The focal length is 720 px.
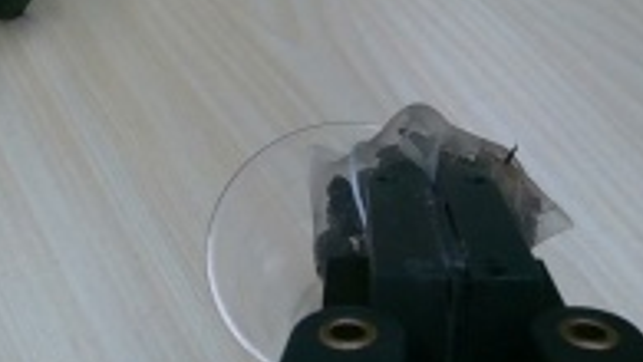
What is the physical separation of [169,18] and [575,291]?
0.21 m

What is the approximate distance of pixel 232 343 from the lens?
0.27 metres

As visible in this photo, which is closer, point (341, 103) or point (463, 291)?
point (463, 291)

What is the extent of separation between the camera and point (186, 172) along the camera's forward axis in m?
0.30

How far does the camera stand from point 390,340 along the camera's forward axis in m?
0.07

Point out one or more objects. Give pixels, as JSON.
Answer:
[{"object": "clear plastic cup", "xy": [265, 251]}]

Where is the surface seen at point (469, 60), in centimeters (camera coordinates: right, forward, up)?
(6.6, 31.1, 5.3)

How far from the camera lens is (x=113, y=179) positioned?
0.979 feet

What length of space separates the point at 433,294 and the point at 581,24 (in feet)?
0.88

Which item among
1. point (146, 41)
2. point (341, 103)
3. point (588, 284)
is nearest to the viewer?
point (588, 284)

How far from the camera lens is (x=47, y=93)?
0.32 meters

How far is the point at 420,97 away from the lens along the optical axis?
0.30 m

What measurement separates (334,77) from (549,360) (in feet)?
0.83

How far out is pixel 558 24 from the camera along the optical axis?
0.32 meters

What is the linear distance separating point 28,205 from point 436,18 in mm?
192

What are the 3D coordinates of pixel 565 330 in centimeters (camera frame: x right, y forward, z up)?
(2.5, 7.3, -1.6)

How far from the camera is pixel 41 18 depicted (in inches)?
13.26

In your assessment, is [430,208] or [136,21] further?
[136,21]
